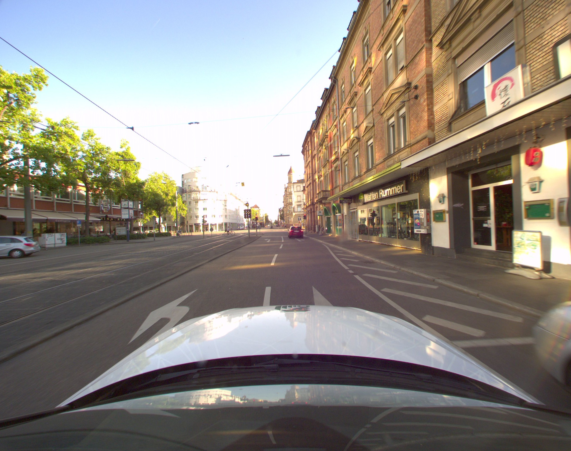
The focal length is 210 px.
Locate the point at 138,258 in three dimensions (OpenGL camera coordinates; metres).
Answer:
(-7.48, -1.69, -10.59)

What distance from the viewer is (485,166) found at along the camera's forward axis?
23.9 feet

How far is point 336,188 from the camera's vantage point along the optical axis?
74.7ft

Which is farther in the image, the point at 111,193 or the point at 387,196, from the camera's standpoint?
the point at 111,193

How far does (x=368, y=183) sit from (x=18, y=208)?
34465 millimetres

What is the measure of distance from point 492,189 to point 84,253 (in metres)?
25.7

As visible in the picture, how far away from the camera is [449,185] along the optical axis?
7.96 meters

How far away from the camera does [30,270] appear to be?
859cm

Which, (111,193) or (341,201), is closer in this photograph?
(341,201)

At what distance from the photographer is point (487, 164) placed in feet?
22.9

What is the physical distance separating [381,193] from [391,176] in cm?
207

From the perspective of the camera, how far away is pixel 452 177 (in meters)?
7.91

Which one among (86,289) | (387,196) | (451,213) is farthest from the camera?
(387,196)

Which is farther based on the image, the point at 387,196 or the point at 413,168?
the point at 387,196

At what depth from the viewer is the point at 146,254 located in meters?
12.8

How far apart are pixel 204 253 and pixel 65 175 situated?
79.5 feet

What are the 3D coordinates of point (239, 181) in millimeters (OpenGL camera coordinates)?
(-4850, 4082, -20716)

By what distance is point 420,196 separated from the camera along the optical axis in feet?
31.3

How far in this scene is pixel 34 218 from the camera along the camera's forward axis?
22.0m

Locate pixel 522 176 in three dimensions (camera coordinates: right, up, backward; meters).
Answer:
(6.21, 1.26, -5.70)

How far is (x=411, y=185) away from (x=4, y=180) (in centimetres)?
3137

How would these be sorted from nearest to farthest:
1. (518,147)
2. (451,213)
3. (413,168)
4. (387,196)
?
(518,147), (451,213), (413,168), (387,196)

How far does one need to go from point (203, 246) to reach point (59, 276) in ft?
32.6
